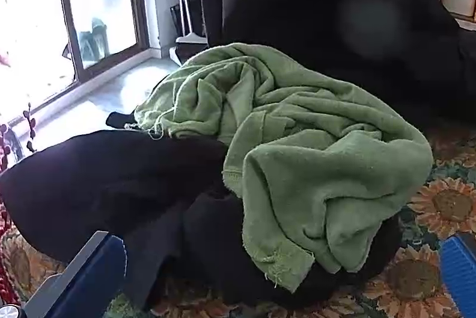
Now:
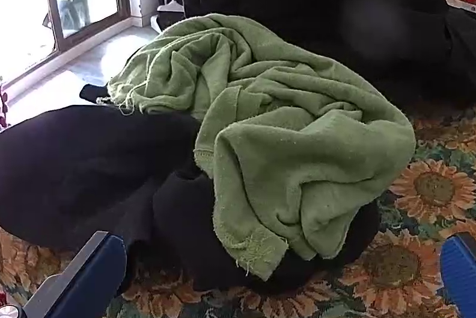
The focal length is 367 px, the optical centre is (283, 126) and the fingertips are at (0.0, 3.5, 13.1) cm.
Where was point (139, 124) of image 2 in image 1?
[167, 148]
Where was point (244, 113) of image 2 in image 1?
[269, 136]
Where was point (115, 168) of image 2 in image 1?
[145, 191]
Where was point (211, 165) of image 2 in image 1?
[240, 184]
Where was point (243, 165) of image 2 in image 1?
[270, 183]
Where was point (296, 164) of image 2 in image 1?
[320, 181]
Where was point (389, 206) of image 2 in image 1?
[410, 223]
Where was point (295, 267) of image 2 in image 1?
[321, 279]
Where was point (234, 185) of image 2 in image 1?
[261, 203]
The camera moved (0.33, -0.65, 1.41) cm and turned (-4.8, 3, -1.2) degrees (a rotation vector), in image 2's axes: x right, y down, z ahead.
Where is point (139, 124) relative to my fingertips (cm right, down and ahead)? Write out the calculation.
Same point in image 1: (167, 148)
Lens distortion: small
Corrected for the turn = (167, 148) rotated by (4.8, -3, 1.2) degrees = (146, 115)
Disparity in y = 115 - 124 = -9 px, too small to triangulate
Depth ≈ 27.9 cm
Right of the camera ≈ -11.6 cm
Down from the camera ≈ -0.2 cm
Offset = (right, down, depth) - fingertips = (-11.6, -0.2, 27.9) - (0.0, 3.5, 13.1) = (-11.6, -3.7, 14.8) cm
Would the fingertips close on that exact spot? no
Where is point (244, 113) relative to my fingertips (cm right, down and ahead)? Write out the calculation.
Same point in image 1: (269, 136)
Lens distortion: small
Corrected for the turn = (269, 136) rotated by (4.8, -3, 1.2) degrees = (250, 105)
Disparity in y = 105 - 113 = -8 px, too small to triangulate
Depth ≈ 26.2 cm
Right of the camera = (x - centre x) × depth / focal length = (244 - 283) × 26.2 / 367 = -2.8 cm
Down from the camera = (y - centre y) × depth / focal length = (113 - 126) × 26.2 / 367 = -0.9 cm
Offset = (right, down, depth) - fingertips = (-2.8, -0.9, 26.2) - (0.0, 3.5, 13.1) = (-2.8, -4.4, 13.1) cm
Would the fingertips close on that exact spot? no
